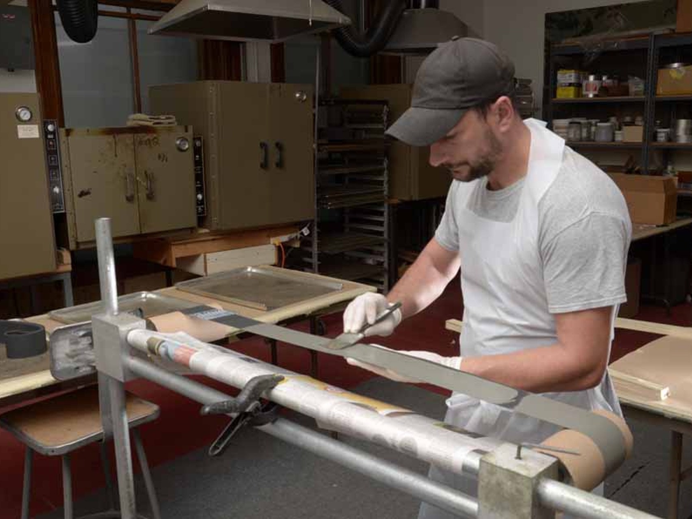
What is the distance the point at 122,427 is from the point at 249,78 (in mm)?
4387

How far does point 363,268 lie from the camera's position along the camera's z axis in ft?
17.8

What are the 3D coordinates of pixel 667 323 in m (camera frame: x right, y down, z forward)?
(2.32, 0.46, 4.78)

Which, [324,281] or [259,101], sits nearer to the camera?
[324,281]

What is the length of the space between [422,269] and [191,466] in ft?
5.78

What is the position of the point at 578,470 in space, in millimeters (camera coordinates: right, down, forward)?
(219, 198, 626)

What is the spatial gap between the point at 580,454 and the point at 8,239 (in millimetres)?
3479

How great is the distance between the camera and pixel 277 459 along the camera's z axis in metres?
2.97

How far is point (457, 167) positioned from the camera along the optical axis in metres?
1.27

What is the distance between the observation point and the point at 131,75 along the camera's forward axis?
4599 mm

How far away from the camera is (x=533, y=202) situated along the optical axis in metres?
1.25

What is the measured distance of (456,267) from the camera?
1677mm

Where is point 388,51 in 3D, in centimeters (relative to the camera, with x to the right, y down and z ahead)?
(32, -156, 502)

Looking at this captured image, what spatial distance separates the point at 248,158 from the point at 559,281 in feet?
11.2

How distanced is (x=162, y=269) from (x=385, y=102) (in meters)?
2.09

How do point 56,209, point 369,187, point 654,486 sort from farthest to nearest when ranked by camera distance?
1. point 369,187
2. point 56,209
3. point 654,486

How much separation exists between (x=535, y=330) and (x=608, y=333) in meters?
0.16

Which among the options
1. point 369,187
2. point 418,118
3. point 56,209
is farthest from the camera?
point 369,187

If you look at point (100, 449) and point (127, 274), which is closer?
point (100, 449)

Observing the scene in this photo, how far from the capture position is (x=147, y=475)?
226 centimetres

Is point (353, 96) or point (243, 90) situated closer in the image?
point (243, 90)

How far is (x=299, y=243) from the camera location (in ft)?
15.8

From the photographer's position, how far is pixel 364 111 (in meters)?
5.38
